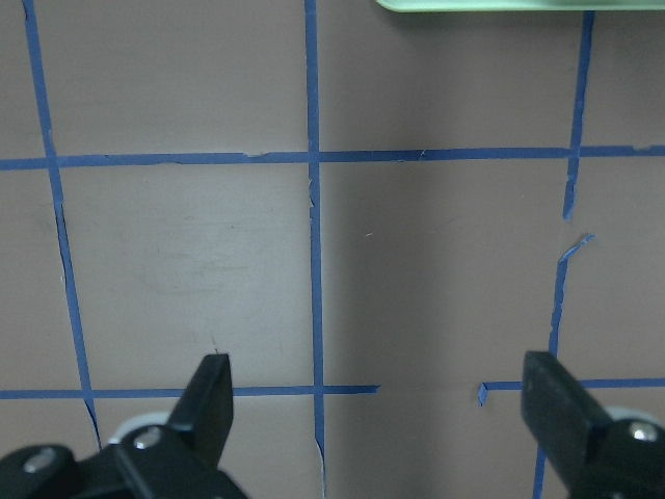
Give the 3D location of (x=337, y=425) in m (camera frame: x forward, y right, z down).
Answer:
(0.510, -0.004, 0.187)

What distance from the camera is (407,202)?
1.484 feet

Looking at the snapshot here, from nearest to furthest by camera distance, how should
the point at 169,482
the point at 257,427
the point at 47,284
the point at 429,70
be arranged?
1. the point at 169,482
2. the point at 429,70
3. the point at 47,284
4. the point at 257,427

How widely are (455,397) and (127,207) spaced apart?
0.375 m

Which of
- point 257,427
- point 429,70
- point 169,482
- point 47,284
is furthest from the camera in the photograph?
point 257,427

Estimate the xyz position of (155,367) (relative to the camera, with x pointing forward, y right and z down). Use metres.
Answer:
(0.491, -0.188, 0.121)

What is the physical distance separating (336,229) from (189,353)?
19.5 centimetres

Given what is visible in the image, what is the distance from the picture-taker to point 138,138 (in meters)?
0.435

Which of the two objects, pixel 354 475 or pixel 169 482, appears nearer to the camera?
pixel 169 482

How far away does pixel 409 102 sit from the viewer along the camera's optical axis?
1.410ft

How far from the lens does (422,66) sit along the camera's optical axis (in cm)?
42.2

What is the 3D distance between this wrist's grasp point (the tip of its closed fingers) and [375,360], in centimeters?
34.2

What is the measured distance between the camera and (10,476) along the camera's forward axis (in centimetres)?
8.8

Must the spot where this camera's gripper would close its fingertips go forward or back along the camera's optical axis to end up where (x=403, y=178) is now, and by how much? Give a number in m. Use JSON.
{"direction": "forward", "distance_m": 0.288}

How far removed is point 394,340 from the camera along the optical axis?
487mm

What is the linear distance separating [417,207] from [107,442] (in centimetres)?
40.4

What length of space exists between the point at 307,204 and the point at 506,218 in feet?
0.617

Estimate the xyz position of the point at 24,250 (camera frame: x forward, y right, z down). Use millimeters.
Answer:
(458, -300, 2)

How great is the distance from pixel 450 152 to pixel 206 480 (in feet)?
1.319

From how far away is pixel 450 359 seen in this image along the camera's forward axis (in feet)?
1.618

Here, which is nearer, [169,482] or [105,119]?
[169,482]

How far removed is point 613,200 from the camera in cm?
45.4

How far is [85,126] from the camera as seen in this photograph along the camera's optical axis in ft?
1.415

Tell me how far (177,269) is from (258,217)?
0.094 meters

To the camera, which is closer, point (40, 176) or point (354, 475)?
point (40, 176)

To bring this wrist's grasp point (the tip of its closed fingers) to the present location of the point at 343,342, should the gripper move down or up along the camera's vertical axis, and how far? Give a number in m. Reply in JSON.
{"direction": "down", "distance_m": 0.056}

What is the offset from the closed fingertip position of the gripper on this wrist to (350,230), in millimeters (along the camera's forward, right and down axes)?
(299, -2, -55)
